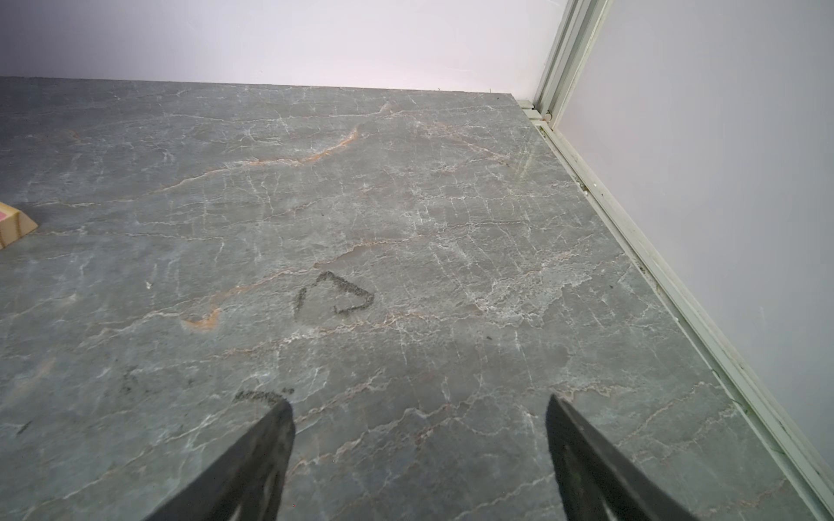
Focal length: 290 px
[INFO] finger-to-dark scribble at (336,293) gap: 116 mm
